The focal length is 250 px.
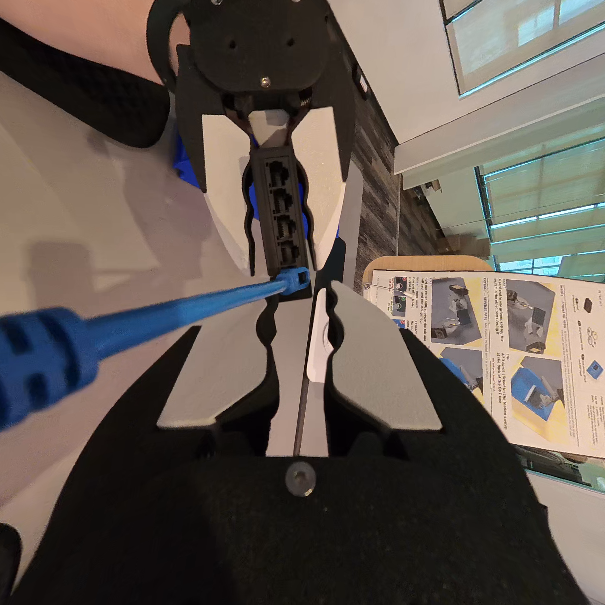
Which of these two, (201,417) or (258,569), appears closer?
(258,569)

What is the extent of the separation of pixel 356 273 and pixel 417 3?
2.16 metres

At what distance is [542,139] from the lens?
8.469ft

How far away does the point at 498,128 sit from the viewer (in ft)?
8.37

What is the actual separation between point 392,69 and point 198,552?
136.12 inches

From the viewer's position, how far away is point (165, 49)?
0.19 metres

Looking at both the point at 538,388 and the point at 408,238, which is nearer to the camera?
the point at 538,388

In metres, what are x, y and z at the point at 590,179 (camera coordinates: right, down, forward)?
(3.972, -1.696, 3.499)

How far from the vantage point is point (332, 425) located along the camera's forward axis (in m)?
0.07

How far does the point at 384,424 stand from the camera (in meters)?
0.06

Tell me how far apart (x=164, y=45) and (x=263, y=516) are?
0.28 m

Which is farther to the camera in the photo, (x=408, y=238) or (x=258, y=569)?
(x=408, y=238)

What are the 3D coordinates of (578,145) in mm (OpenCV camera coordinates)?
(3329, -1891, 3063)

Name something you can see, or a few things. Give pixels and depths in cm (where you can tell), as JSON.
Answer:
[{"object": "switch", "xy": [281, 209], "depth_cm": 14.8}, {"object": "plug", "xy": [291, 279], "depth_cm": 12.9}, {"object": "cord", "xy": [183, 308]}]

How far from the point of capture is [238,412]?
6.4cm

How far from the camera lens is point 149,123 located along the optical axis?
33.2cm

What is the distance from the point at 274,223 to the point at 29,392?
0.410 feet

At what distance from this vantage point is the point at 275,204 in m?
0.15
